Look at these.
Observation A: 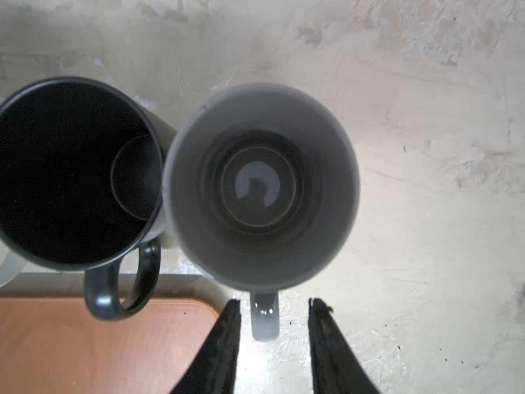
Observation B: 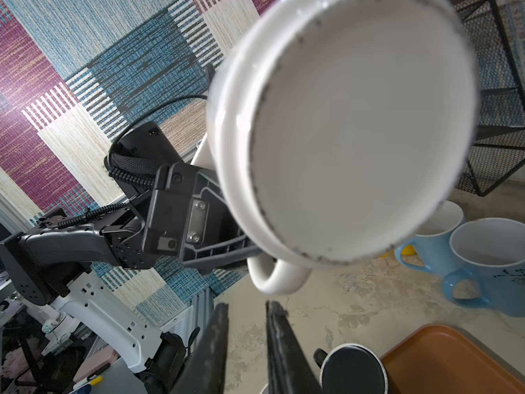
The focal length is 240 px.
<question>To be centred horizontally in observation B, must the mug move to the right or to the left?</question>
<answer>Left.</answer>
